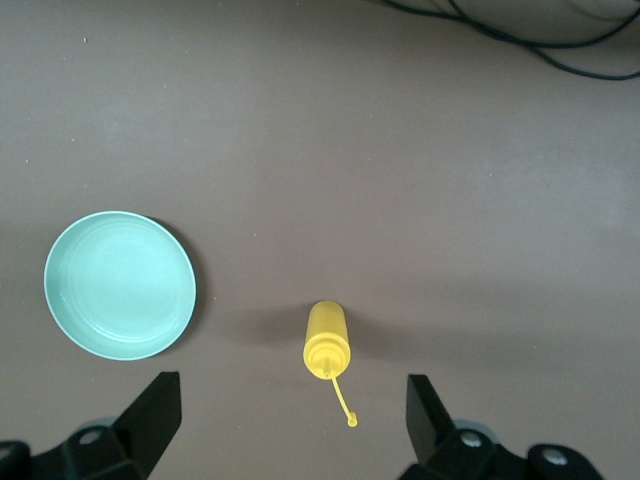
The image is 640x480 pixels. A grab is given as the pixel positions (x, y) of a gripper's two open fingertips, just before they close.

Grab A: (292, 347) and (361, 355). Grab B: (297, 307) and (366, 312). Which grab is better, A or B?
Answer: A

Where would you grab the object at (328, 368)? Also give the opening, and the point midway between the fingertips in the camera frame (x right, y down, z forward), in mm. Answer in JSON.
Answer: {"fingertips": [[295, 348], [358, 349]], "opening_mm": 66, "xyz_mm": [5, 111, 401]}

